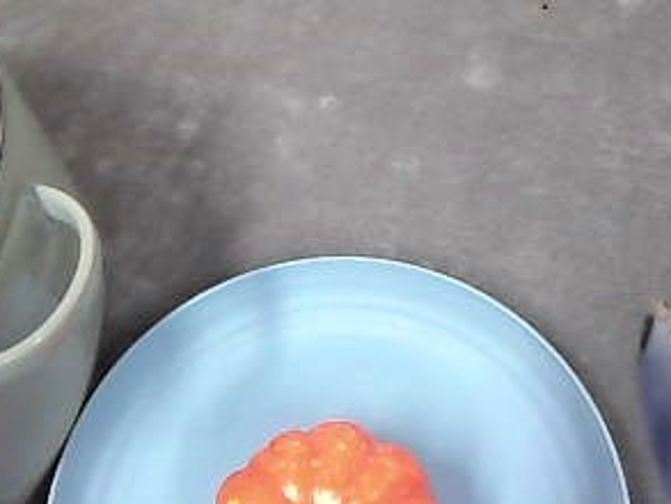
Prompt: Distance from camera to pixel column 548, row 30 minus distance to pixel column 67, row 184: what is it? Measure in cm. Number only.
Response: 12.2

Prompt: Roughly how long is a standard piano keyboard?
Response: about 1.2 metres

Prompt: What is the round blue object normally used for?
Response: It is used for holding or serving food.

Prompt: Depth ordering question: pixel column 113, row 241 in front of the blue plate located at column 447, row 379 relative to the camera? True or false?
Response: False.

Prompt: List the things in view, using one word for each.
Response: plate, cup, vegetable, surface

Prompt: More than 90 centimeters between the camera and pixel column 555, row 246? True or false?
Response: False.

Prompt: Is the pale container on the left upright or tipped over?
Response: upright

